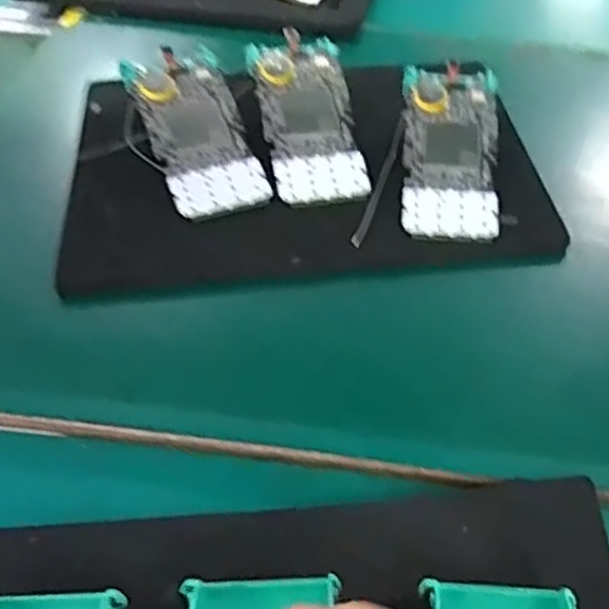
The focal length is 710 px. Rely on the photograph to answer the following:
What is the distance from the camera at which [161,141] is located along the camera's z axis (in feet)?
1.780

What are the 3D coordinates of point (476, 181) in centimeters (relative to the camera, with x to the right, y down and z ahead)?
(12.5, -8.8, 50.8)

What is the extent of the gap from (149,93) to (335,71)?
0.143 m

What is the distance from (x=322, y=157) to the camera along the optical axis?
539 millimetres

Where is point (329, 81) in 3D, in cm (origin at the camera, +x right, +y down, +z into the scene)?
(2.2, -17.3, 57.1)

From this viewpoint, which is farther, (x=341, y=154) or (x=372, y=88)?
(x=372, y=88)

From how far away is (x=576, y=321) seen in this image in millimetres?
460

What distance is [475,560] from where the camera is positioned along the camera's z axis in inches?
13.16

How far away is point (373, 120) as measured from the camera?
0.613m

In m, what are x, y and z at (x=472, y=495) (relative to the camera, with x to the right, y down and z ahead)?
(0.089, 0.101, 0.361)

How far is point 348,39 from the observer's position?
735 mm

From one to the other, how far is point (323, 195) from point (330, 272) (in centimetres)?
7.1

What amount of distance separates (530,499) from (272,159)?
1.025 feet

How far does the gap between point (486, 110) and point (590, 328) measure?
0.187 meters

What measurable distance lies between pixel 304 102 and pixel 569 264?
0.234 m

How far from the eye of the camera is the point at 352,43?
73.2cm

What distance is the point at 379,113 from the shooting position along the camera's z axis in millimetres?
615

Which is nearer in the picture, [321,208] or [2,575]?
[2,575]

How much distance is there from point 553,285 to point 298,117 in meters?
0.229

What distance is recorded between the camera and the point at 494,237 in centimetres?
49.2

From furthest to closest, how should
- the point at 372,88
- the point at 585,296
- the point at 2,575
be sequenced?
the point at 372,88 > the point at 585,296 > the point at 2,575

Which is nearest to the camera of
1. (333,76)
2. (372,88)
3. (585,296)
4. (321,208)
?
(585,296)

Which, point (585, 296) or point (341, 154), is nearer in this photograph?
point (585, 296)
